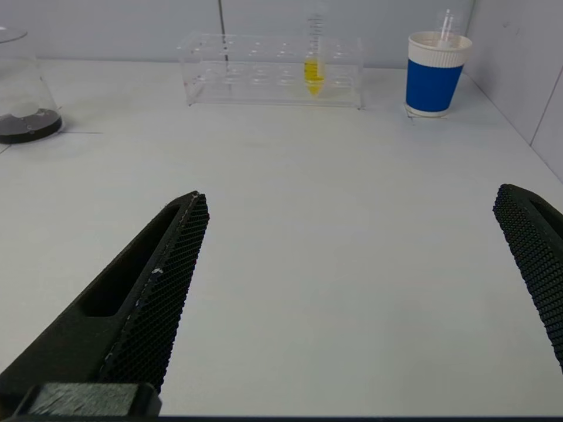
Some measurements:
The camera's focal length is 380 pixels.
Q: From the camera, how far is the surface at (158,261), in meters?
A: 0.095 m
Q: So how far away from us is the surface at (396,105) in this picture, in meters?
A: 0.520 m
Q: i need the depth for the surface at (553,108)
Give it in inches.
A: 15.0 in
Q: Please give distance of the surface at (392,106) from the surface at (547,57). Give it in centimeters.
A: 18.8 cm
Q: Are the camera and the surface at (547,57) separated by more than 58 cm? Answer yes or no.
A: No
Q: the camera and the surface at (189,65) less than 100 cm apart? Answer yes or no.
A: Yes
